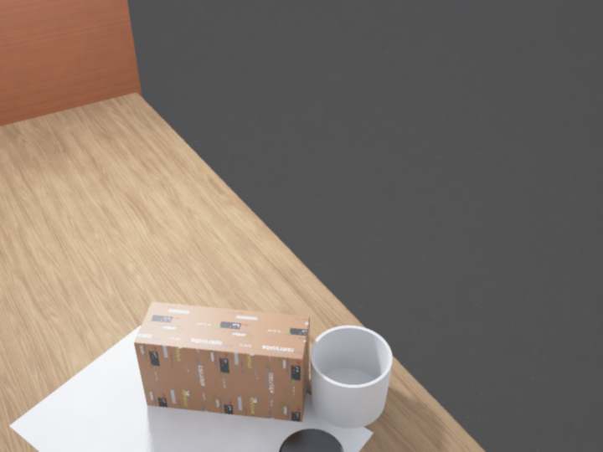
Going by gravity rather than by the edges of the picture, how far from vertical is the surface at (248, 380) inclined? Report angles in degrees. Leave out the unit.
0
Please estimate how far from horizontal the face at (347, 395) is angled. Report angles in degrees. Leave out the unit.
89
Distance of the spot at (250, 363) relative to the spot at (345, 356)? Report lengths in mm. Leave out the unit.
174
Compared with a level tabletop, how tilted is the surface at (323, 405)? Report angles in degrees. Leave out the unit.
87
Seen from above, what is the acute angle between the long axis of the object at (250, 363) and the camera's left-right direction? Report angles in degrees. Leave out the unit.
7
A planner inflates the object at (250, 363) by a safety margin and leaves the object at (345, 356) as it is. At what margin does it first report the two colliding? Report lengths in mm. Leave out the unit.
5
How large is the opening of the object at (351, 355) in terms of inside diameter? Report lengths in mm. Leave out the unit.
103
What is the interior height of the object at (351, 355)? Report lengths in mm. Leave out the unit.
83
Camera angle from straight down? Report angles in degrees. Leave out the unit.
53
